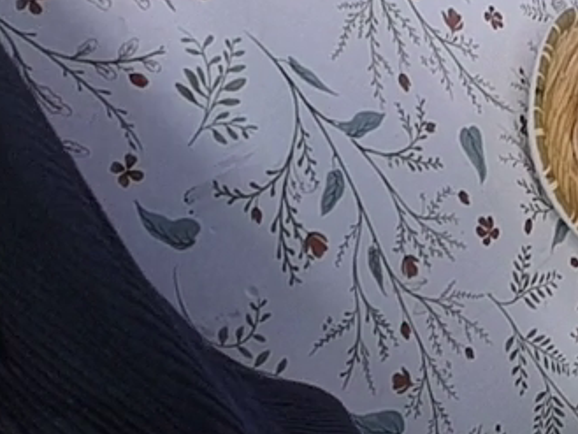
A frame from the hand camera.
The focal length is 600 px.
Prompt: Camera-to-woven mat at [568, 122] range? Reply in plain English.
Response: The woven mat at [568, 122] lies at roughly 0.330 m from the camera.

Prompt: If I'm looking through this camera, how far away is the point at [160, 241]? Reply in plain English.
Response: In camera coordinates, the point at [160, 241] has a depth of 0.231 m.

Prompt: Check which of the point at [164, 199] and the point at [519, 332] is farther from the camera. Reply in plain English.
Response: When the point at [164, 199] and the point at [519, 332] are compared by camera distance, the farther is the point at [519, 332].

Prompt: How far from the camera would you say the point at [53, 11] is? Reply in plain English.
Response: The point at [53, 11] has a depth from the camera of 0.225 m.

Prompt: For the point at [573, 383] and the point at [95, 58], how much farther from the camera is the first? Reply in plain English.
Response: In this image, the point at [573, 383] is behind the point at [95, 58] by roughly 0.102 m.

